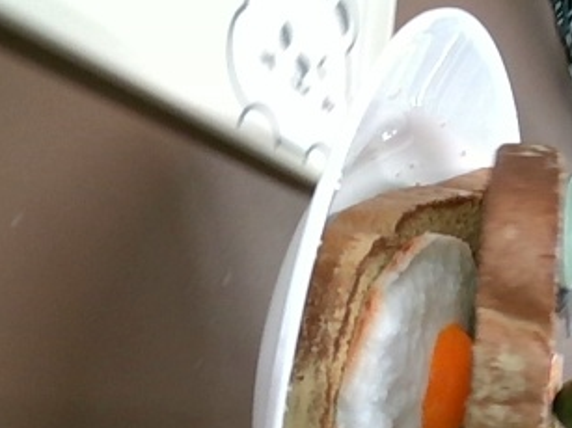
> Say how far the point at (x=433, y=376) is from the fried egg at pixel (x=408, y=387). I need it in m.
0.009 m.
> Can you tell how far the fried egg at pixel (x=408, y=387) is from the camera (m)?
0.184 m.
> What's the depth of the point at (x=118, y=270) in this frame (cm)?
23.1 cm.
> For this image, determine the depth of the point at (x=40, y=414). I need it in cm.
20.4 cm.
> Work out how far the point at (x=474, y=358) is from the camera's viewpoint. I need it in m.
0.169 m.
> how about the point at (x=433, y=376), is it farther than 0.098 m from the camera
Yep.
